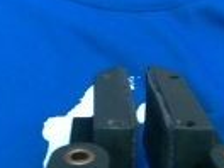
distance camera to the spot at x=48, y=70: 151 millimetres.
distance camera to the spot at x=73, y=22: 163 millimetres.
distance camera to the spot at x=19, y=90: 146 millimetres.
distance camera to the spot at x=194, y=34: 157 millimetres.
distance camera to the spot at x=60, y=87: 146 millimetres.
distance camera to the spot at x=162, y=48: 155 millimetres.
